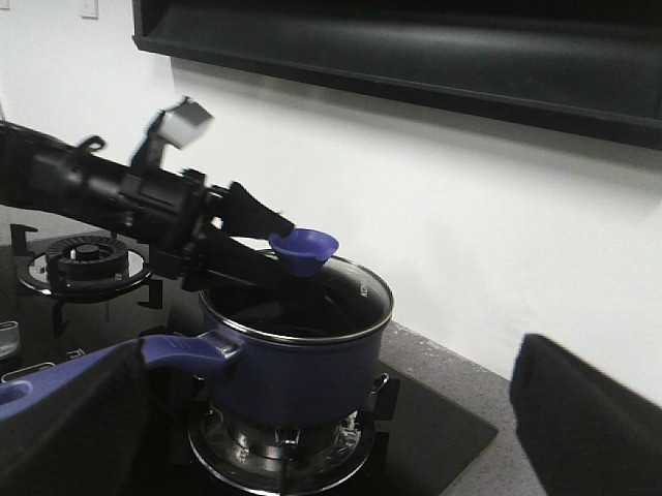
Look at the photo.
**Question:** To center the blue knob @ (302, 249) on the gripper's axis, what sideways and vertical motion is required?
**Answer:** 24 millimeters left, 89 millimeters down

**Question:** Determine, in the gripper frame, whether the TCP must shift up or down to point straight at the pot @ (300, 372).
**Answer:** Down

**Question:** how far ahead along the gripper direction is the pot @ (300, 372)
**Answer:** About 228 millimeters

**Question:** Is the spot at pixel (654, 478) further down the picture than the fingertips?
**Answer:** Yes

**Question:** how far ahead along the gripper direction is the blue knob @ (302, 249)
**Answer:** About 298 millimeters

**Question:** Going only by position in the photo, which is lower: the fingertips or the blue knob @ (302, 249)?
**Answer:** The fingertips

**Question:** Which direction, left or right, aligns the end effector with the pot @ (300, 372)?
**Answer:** Left

